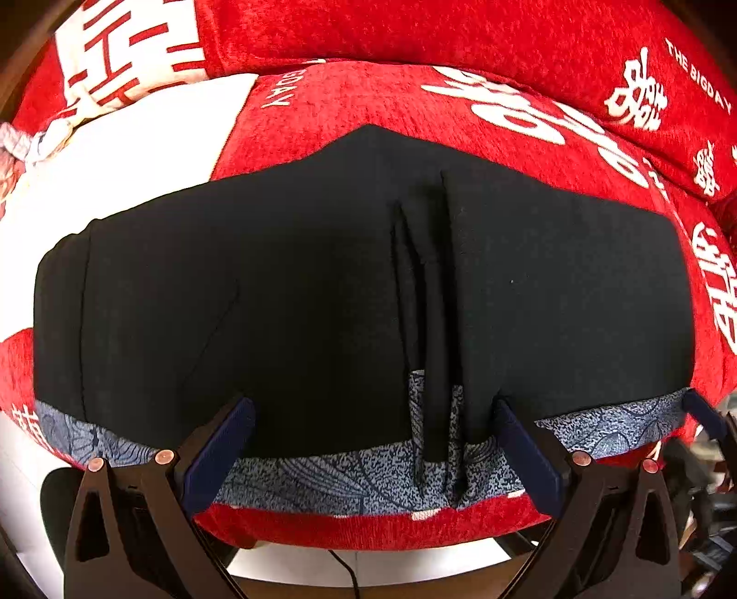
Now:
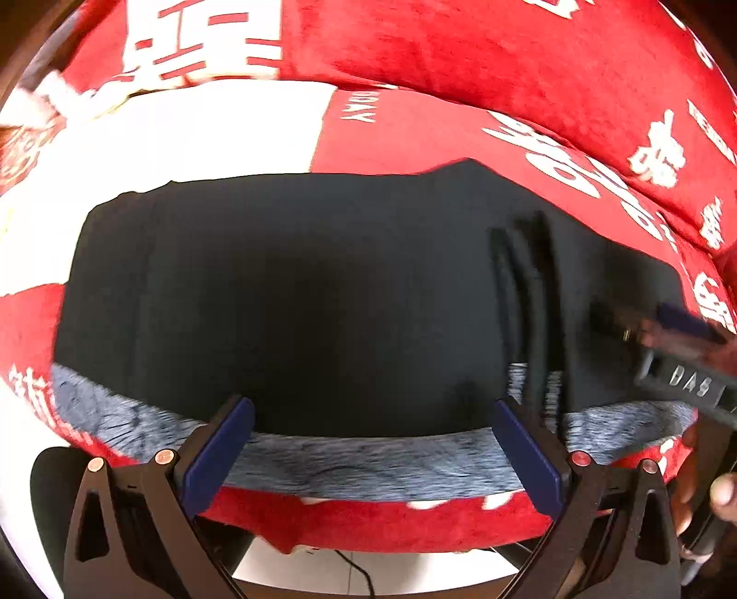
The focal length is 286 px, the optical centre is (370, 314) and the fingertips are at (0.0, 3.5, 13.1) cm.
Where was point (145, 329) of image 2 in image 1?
[89, 363]
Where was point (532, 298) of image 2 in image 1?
[430, 284]
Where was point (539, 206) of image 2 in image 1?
[448, 165]
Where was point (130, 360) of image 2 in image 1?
[82, 391]
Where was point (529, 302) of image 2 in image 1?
[426, 288]
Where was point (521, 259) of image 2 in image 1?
[415, 234]
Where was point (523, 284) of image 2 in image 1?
[418, 264]
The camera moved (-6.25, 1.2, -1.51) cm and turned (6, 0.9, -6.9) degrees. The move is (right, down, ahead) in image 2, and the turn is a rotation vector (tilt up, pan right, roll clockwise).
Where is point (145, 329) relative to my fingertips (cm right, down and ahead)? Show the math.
Same point in image 1: (89, 363)
Lens distortion: too large to triangulate
Estimated depth ≈ 12.5 cm
Right of the camera ≈ -12.8 cm
Down from the camera ≈ 0.9 cm
Offset = (right, down, depth) - fingertips = (-12.8, 0.9, 12.5) - (0.0, 3.5, 13.1) = (-12.8, -2.6, -0.6) cm
Between the fingers? no
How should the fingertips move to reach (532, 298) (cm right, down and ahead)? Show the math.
Same point in image 1: (430, 284)
Lens distortion: too large to triangulate
Estimated depth ≈ 14.0 cm
Right of the camera ≈ 9.0 cm
Down from the camera ≈ -0.9 cm
Offset = (right, down, depth) - fingertips = (9.0, -0.9, 14.0) - (0.0, 3.5, 13.1) = (9.0, -4.4, 0.9) cm
Between the fingers? no
